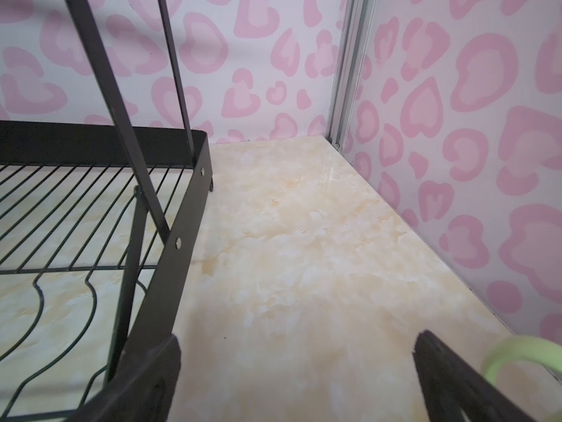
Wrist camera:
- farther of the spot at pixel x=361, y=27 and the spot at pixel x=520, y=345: The spot at pixel x=361, y=27.
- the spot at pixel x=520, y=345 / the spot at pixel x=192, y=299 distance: 21.7 centimetres.
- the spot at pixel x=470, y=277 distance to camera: 28.6 centimetres.
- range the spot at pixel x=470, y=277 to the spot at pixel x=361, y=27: 39.1 centimetres.
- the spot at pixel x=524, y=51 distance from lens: 20.9 centimetres.
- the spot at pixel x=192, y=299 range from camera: 20.8 centimetres.
